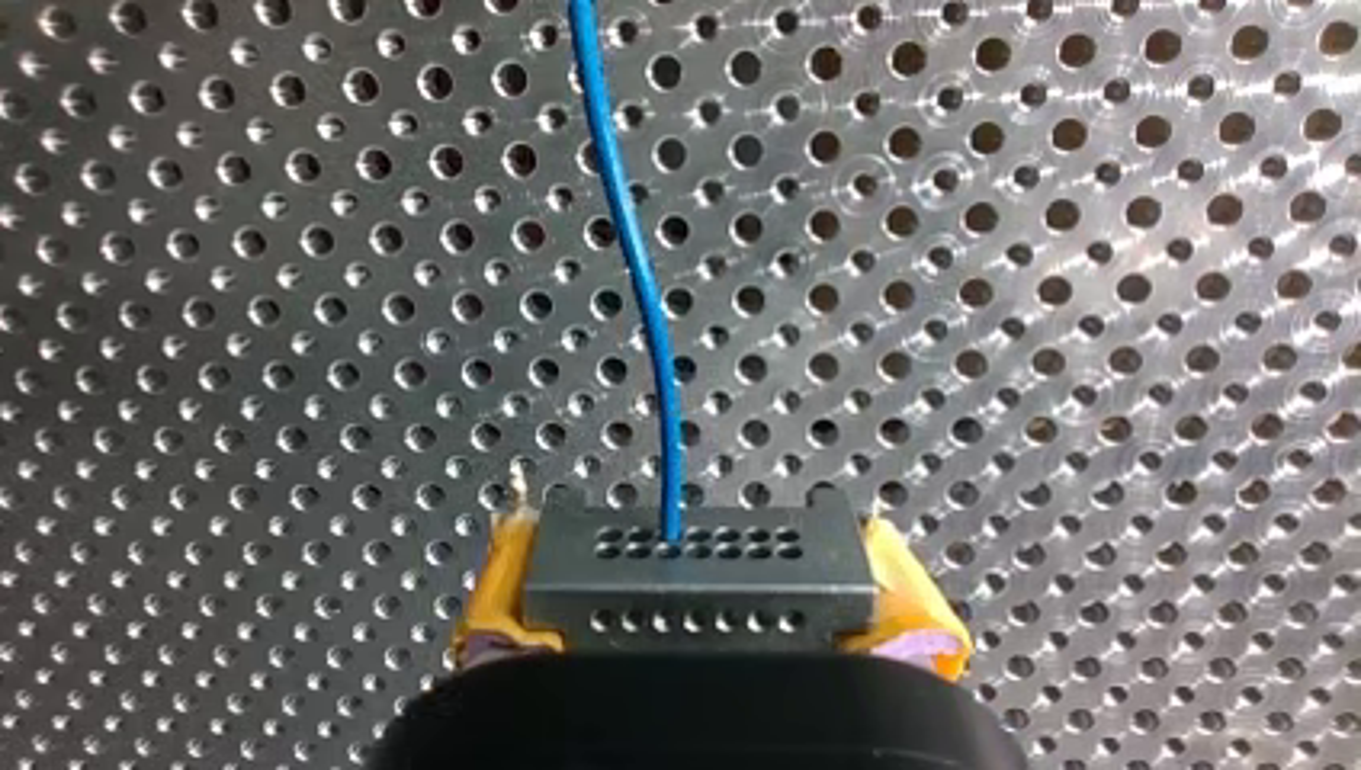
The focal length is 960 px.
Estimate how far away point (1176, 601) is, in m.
0.289
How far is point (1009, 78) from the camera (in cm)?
23.9
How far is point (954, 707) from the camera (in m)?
0.087
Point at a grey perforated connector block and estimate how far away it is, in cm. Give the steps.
Pixel: (759, 585)
Endpoints: (528, 571), (868, 571)
Size in the image = 868 − 528 = 340 px
Real size ≈ 4.4 cm
Depth = focal length × real size ÷ size in the image = 960 × 4.4 ÷ 340 = 12.4 cm
